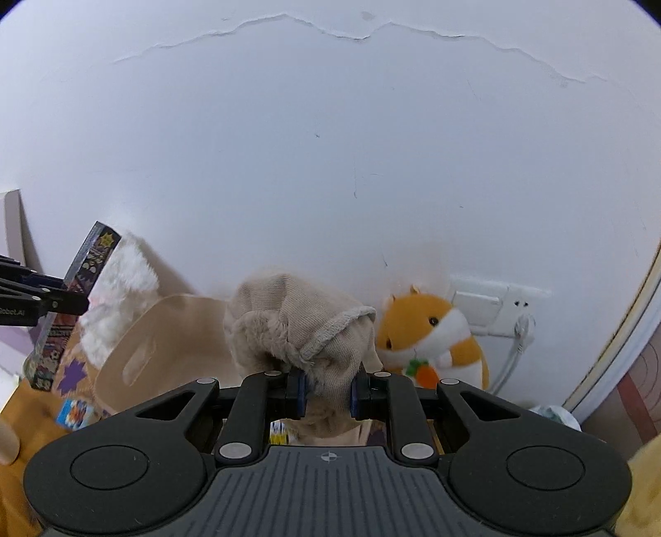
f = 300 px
Question: Who is nearer to the camera, pixel <444, 97> or pixel <175, 455>?
Answer: Pixel <175, 455>.

Question: please estimate depth for pixel <294, 416>
Answer: ~94 mm.

Question: Tell me the distance between the camera and pixel <575, 337>.
Answer: ~409 mm.

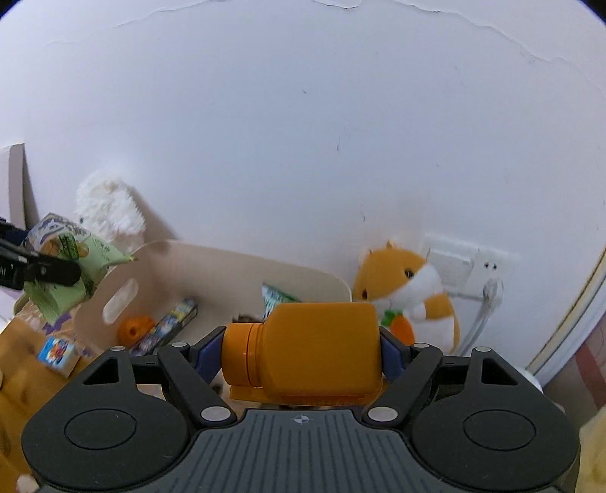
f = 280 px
Question: Who is nearer to the camera, pixel <222, 301> or pixel <449, 90>?
Answer: Pixel <449, 90>.

Question: please estimate depth for pixel <314, 364>
Answer: ~110 mm.

Question: Tell me the distance between the camera and pixel <477, 289>.
Answer: ~377 mm.

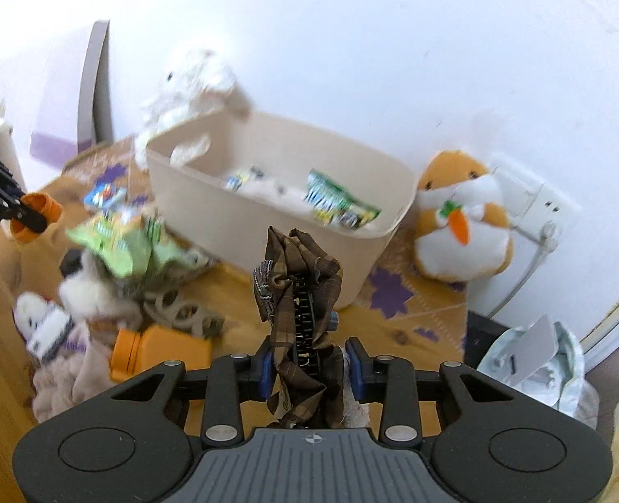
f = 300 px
Question: Who is nearer to the camera, pixel <289, 179> or pixel <379, 369>?
Answer: Pixel <379, 369>.

Question: please estimate depth for pixel <254, 61>
Answer: ~407 mm.

Question: Tell me the distance between the camera and pixel <141, 441>.
Answer: ~46 mm.

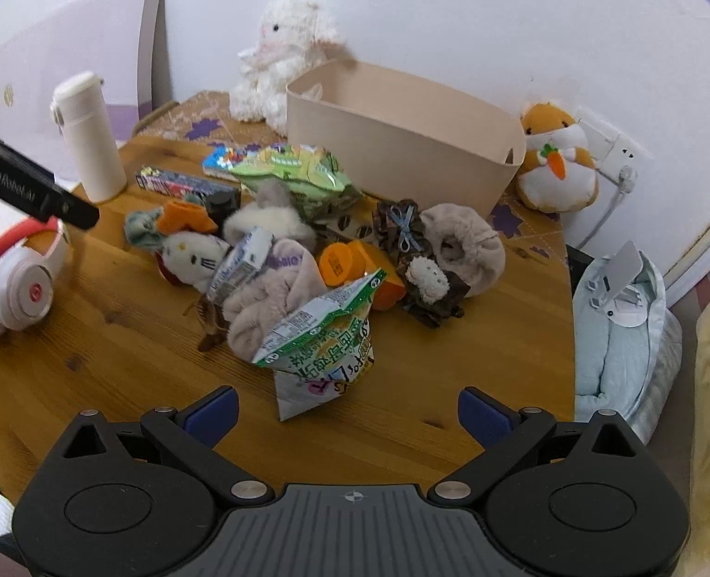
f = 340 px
Question: Who is nearer to the camera, pixel <417, 351> or pixel <481, 117>?
Answer: Pixel <417, 351>.

Question: please estimate depth for pixel <130, 443>
Answer: ~71 mm.

Question: Tell me the distance between the camera and pixel <257, 70>.
Answer: ~447 mm.

